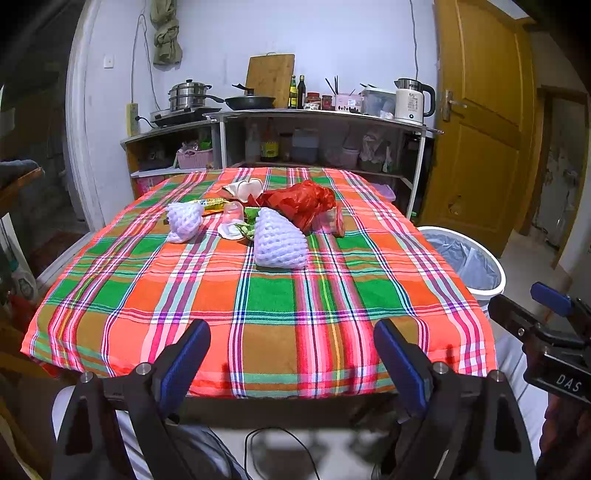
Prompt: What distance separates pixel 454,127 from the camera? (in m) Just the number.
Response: 0.84

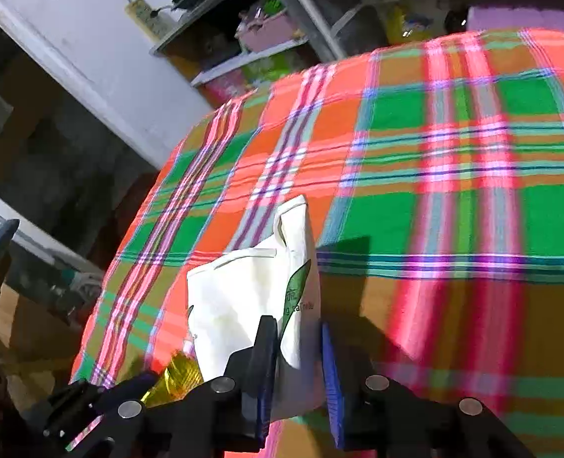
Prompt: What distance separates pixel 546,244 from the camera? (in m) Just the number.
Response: 0.11

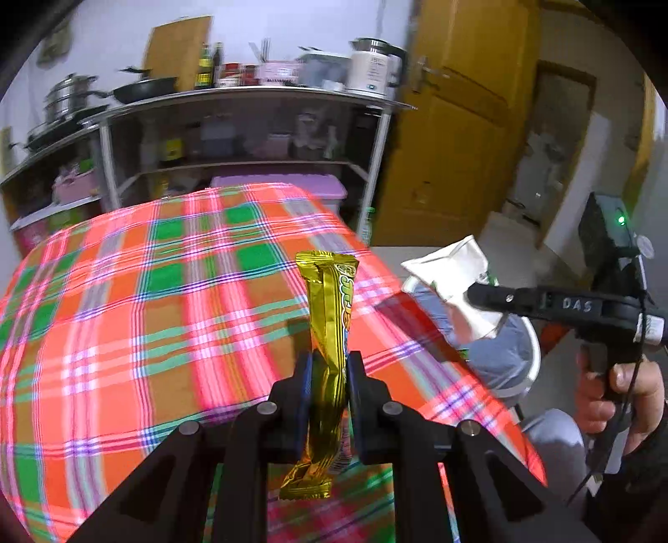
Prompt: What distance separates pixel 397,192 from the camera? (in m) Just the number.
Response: 1.11

